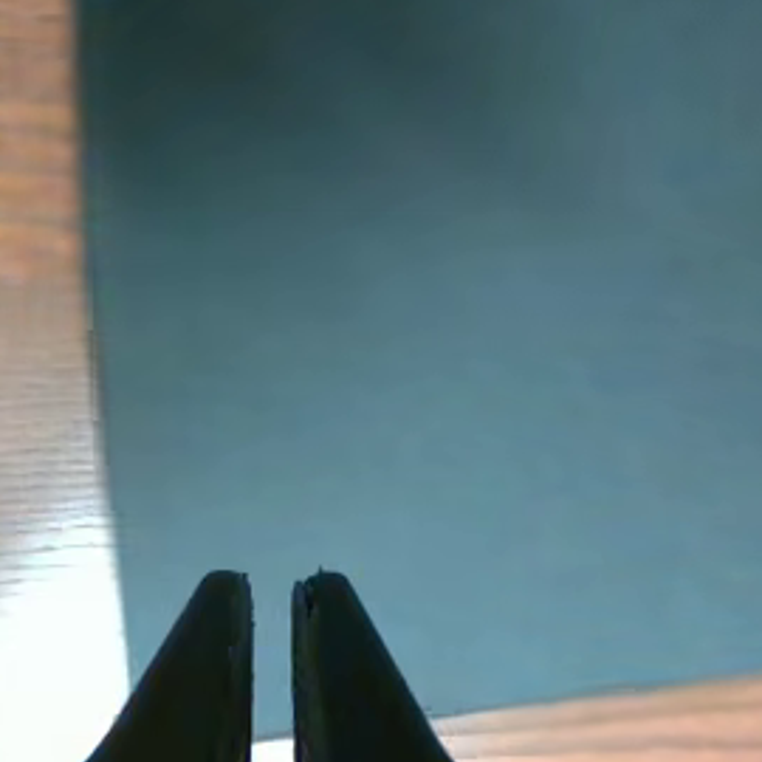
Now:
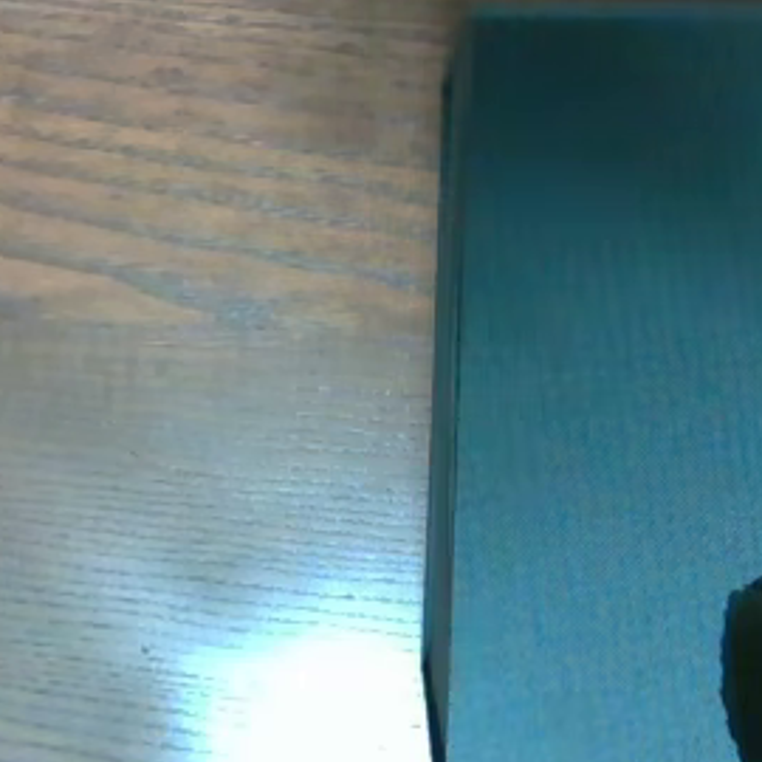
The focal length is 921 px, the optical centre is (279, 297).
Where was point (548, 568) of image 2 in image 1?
[206, 495]
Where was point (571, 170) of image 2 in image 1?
[187, 98]
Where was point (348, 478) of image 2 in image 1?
[35, 431]
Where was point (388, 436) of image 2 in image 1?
[71, 383]
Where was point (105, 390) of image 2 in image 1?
out of view
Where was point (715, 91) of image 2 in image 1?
[318, 11]
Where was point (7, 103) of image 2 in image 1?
out of view
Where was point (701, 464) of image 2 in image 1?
[338, 374]
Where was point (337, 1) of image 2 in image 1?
out of view
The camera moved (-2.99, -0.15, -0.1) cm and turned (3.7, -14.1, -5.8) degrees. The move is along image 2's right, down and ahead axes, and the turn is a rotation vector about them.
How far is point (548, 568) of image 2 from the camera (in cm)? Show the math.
Match in image 1: (206, 495)
Lens distortion: small
With the camera's turn undone = (206, 495) rotated by (-3.7, 14.1, 5.8) degrees = (411, 563)
Shift in x = 411 - 548 = -137 px
Pixels from centre = 411 - 279 = 132 px
Depth = (focal length × move right - pixels from centre × move ahead) / shift = (921 × (-2.99) - 132 × (-0.1)) / (-137) = (-2753.79 - (-13.2)) / (-137) = -2740.59 / (-137) = 20.0 cm
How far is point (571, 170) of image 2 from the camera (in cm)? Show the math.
Match in image 1: (187, 98)
Lens distortion: small
With the camera's turn undone = (187, 98) rotated by (-3.7, 14.1, 5.8) degrees = (432, 162)
Shift in x = 432 - 571 = -139 px
Pixels from centre = 432 - 279 = 153 px
Depth = (focal length × move right - pixels from centre × move ahead) / shift = (921 × (-2.99) - 153 × (-0.1)) / (-139) = (-2753.79 - (-15.3)) / (-139) = -2738.49 / (-139) = 19.7 cm
